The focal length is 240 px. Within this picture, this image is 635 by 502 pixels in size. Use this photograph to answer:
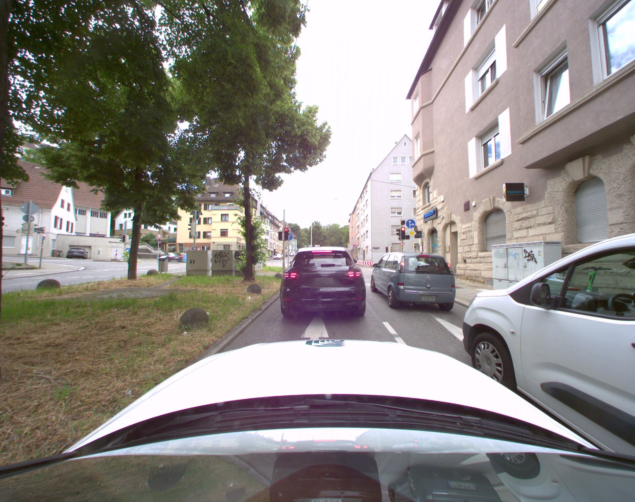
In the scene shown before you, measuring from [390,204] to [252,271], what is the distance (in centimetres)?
3037

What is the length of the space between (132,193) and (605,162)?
581 inches

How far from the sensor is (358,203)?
2099 inches

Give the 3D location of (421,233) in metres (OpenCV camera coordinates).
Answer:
(6.99, -1.11, 16.62)

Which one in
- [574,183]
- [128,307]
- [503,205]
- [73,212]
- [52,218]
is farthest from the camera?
[73,212]

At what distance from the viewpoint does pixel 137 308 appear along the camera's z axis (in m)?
4.81

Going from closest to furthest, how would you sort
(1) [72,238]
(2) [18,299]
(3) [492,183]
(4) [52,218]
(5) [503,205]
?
(2) [18,299] < (5) [503,205] < (3) [492,183] < (4) [52,218] < (1) [72,238]

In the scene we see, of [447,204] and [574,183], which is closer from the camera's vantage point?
[574,183]

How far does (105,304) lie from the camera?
5078 mm

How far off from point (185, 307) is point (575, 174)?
1055 cm

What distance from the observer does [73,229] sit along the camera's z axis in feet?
125

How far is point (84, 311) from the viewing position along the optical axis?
449 cm

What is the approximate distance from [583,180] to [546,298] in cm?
713

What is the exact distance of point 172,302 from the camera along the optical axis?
562 centimetres

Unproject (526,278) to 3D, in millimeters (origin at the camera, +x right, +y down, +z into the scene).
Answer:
(2032, 281, 2360)

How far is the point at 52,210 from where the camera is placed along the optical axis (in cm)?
3133

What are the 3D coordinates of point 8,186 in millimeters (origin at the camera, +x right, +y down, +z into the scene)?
(-3267, -643, 2475)

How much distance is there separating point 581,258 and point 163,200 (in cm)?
1123

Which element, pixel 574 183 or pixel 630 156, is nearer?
pixel 630 156

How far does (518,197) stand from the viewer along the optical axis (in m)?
8.03

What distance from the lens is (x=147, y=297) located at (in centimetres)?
629

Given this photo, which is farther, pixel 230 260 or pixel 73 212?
pixel 73 212

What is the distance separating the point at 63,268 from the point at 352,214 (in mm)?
55839
